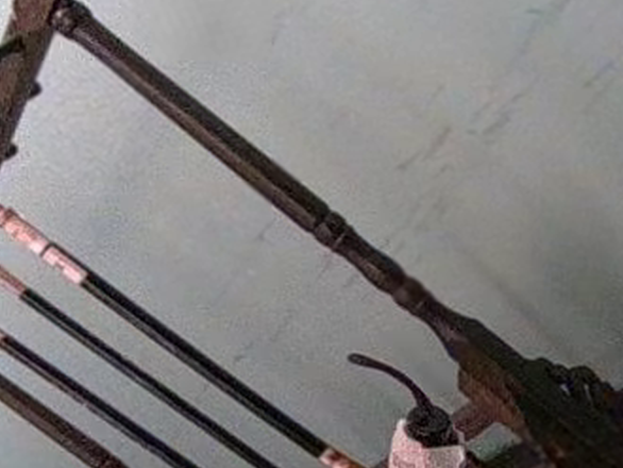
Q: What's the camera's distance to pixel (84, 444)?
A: Roughly 17 inches.
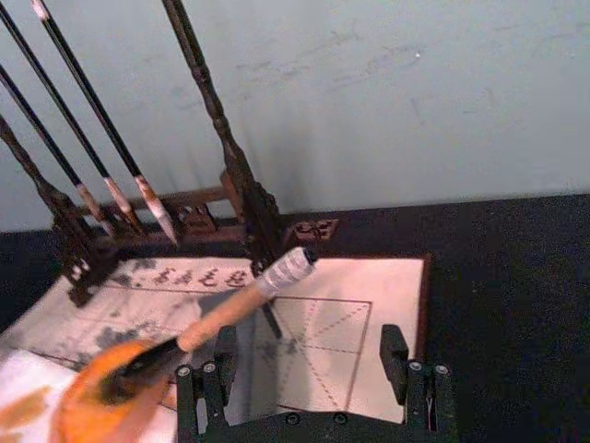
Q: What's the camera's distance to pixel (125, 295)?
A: Roughly 17 inches.
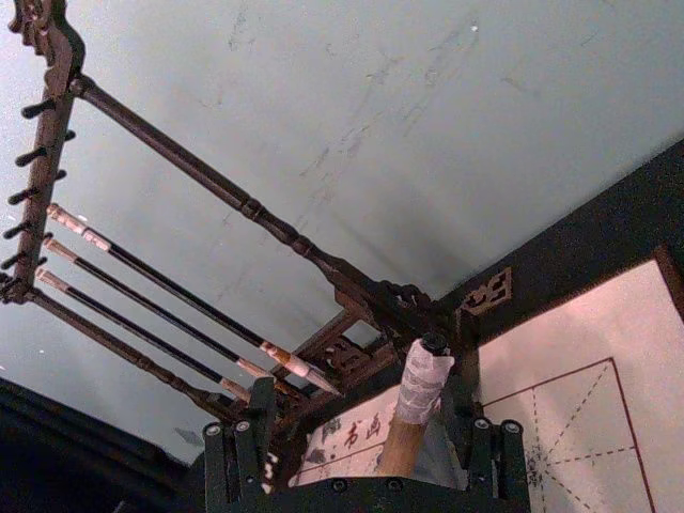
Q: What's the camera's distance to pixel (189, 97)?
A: Roughly 14 inches.
